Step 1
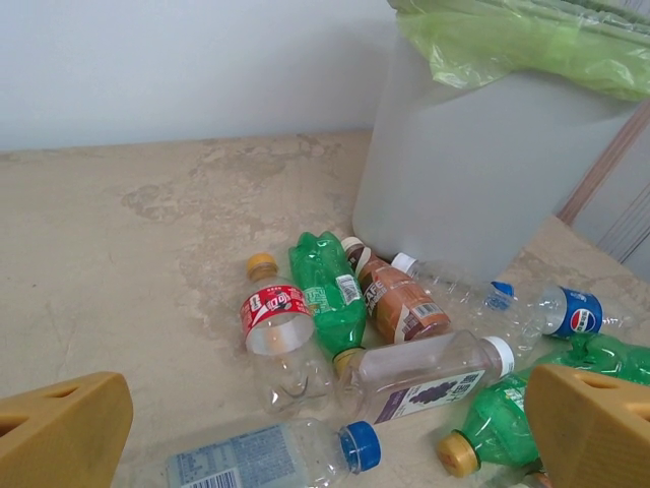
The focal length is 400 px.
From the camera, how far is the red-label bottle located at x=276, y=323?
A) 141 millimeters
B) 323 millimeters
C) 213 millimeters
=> B
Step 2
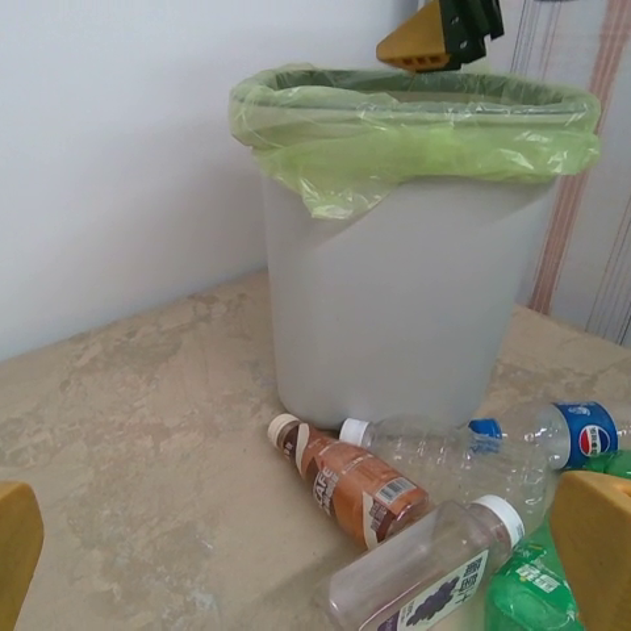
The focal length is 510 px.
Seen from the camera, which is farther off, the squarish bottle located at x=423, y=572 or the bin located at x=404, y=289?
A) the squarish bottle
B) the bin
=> B
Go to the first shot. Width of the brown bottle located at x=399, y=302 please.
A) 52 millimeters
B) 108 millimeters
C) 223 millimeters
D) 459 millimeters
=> A
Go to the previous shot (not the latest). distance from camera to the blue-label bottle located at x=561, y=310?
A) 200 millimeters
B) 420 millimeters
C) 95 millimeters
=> B
